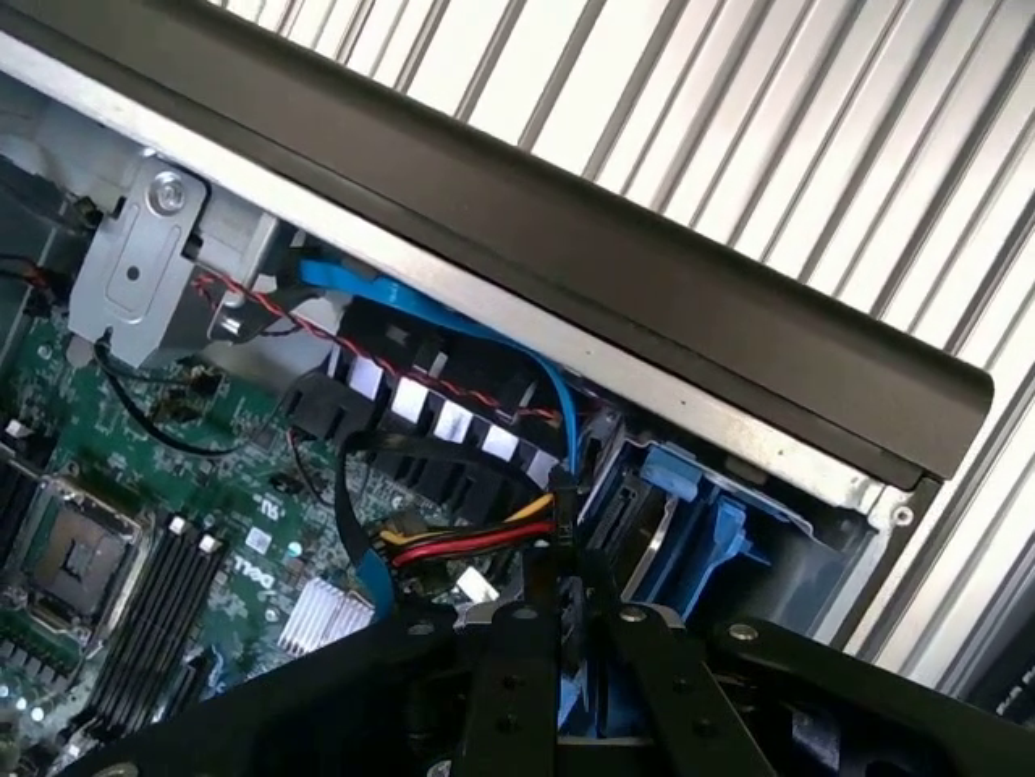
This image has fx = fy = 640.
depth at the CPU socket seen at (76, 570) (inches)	14.7
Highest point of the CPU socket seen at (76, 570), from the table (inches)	0.7
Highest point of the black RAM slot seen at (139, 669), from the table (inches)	0.8
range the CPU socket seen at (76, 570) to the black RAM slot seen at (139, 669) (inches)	2.8
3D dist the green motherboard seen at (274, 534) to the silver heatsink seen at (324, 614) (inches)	2.1
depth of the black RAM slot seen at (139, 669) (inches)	14.5
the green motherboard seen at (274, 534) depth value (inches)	14.0
